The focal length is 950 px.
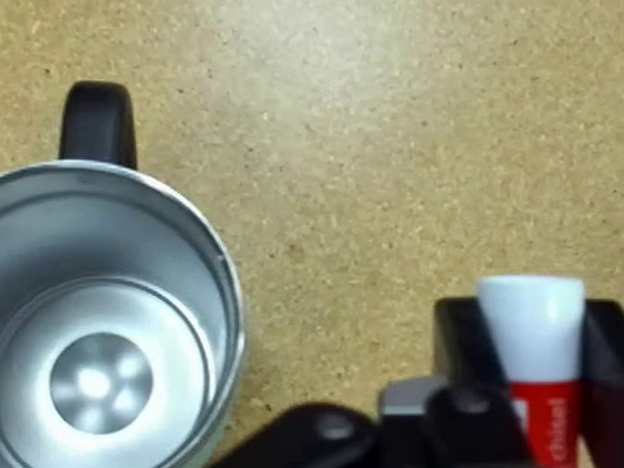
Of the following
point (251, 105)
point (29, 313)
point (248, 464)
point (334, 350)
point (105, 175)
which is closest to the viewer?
point (248, 464)

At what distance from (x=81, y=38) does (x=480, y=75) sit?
161mm

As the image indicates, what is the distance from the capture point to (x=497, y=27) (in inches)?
15.87

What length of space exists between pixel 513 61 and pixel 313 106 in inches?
3.47

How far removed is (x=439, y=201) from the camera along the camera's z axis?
0.373m

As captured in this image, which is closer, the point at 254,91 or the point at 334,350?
the point at 334,350

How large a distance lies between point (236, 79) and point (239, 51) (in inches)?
0.51

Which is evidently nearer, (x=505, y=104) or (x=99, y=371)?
(x=99, y=371)

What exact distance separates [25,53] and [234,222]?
10.5cm

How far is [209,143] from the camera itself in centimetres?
37.3

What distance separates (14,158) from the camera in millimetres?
361

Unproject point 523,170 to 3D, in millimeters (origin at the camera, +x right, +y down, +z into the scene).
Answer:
(86, -26, 381)

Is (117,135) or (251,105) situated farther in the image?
(251,105)

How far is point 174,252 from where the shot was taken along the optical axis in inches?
11.43

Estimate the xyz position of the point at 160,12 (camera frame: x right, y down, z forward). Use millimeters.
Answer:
(-61, -89, 389)

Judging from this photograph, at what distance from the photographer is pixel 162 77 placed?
1.246 feet

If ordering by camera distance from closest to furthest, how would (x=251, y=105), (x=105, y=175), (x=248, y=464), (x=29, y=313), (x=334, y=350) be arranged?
(x=248, y=464)
(x=105, y=175)
(x=29, y=313)
(x=334, y=350)
(x=251, y=105)

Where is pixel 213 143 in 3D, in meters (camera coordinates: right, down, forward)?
(-0.038, -0.035, 0.373)

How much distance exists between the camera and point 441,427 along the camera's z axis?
0.397 ft

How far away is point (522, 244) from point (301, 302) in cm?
9.1

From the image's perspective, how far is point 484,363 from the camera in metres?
0.140

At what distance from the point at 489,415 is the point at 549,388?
0.038 m

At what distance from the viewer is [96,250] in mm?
307
